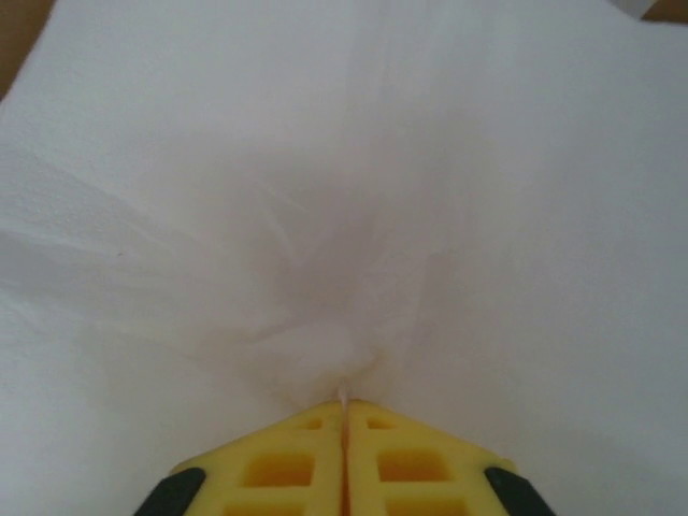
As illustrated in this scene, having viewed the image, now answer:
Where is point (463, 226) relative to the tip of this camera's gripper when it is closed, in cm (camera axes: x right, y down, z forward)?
(2.6, -4.3, 0.0)

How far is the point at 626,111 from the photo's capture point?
9.7 centimetres

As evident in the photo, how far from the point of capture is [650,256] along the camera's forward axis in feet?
0.31

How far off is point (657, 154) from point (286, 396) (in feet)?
0.33

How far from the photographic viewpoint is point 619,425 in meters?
0.09

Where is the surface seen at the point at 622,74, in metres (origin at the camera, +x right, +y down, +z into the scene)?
(0.065, -0.044, 0.097)

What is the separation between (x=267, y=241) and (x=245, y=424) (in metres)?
0.04

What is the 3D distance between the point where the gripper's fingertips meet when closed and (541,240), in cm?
5.9

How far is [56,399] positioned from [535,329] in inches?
3.95

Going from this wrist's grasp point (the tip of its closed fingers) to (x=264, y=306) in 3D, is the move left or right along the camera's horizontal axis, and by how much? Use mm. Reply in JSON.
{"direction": "left", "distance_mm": 17}

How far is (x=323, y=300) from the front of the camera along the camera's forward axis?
8.9 cm

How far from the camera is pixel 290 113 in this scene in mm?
98

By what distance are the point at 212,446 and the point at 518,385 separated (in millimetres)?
65

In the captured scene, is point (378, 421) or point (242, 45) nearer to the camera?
point (378, 421)

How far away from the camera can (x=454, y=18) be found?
0.10 metres

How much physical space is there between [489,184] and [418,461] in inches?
2.36

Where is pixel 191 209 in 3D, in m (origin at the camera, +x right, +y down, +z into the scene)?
(-0.034, -0.012, 0.094)

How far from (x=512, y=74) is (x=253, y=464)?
0.10 meters

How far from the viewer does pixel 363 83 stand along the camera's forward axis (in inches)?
3.70

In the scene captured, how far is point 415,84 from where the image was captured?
9.4cm

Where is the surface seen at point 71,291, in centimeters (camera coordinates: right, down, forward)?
(-5.6, 0.6, 8.6)

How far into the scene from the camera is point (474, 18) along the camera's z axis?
0.315ft
